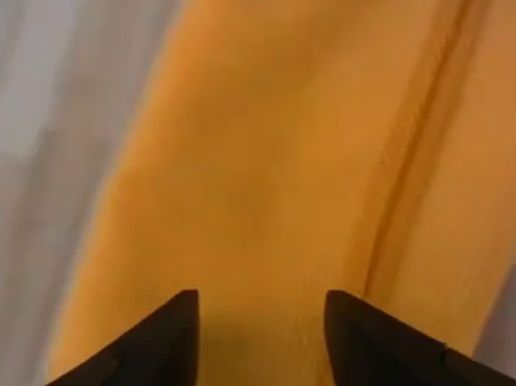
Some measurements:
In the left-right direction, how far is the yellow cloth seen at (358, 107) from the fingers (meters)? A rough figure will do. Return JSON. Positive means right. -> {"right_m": 0.03}
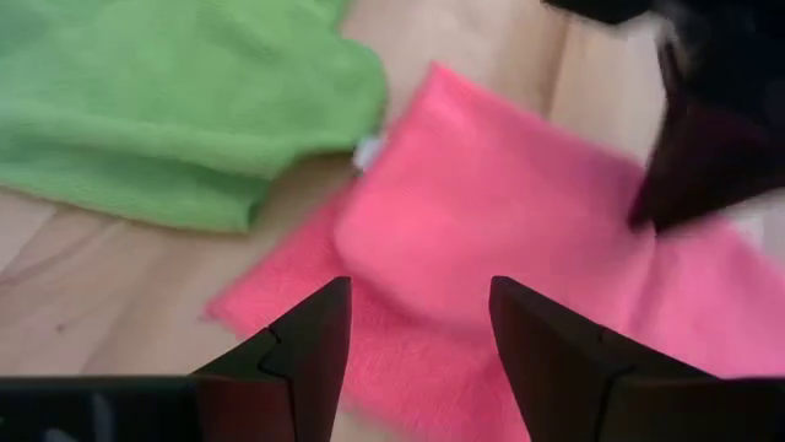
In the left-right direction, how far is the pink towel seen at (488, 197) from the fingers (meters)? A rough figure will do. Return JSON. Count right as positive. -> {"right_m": 0.04}
